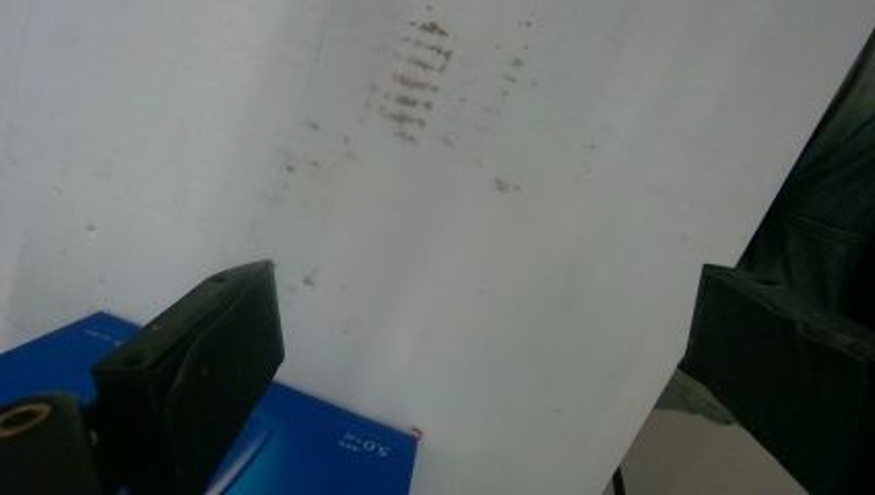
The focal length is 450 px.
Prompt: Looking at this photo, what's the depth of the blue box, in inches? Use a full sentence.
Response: From the lens, the blue box is about 10.7 inches away.

